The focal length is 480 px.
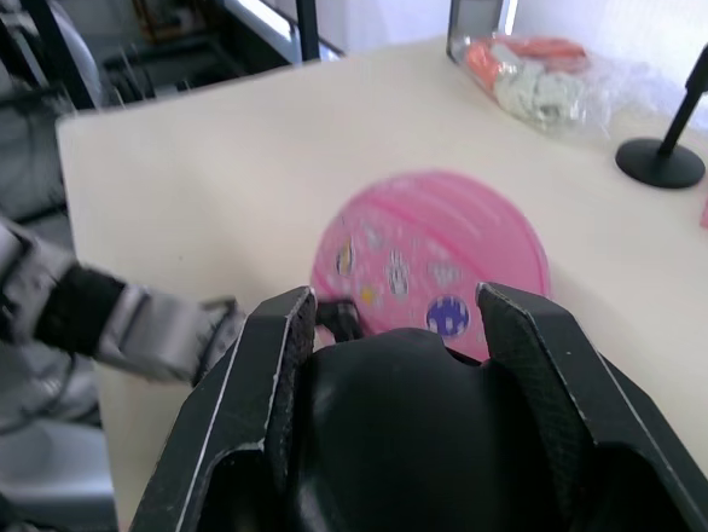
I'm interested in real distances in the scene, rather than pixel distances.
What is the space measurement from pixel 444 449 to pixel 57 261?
31.9 centimetres

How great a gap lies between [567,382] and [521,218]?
0.281 m

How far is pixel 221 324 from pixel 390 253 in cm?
12.9

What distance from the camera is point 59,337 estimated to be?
0.977ft

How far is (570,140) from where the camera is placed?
64.7cm

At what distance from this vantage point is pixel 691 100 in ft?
1.776

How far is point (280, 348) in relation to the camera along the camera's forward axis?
2.74 inches

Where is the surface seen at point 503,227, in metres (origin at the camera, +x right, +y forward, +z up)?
(0.099, 0.314, 0.025)

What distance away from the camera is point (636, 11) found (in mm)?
714

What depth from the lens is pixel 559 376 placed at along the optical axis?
0.063 meters

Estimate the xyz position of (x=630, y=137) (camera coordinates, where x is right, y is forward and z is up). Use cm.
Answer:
(38.2, 64.9, 17.8)

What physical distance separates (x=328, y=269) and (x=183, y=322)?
10.8 cm

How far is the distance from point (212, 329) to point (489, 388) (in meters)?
0.284

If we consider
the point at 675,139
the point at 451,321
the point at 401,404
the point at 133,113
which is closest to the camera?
the point at 401,404

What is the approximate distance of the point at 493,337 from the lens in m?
0.089

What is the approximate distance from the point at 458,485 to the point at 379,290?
9.28 inches

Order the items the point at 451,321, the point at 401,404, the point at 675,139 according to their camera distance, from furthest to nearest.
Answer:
the point at 675,139 > the point at 451,321 > the point at 401,404

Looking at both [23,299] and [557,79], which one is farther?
[557,79]

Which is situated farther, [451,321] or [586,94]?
[586,94]

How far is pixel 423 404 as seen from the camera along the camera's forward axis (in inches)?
2.84

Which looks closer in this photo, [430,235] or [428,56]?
[430,235]

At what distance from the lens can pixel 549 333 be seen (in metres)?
0.070

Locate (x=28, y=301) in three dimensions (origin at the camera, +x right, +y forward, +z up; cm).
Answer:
(-20.3, 29.0, -2.2)
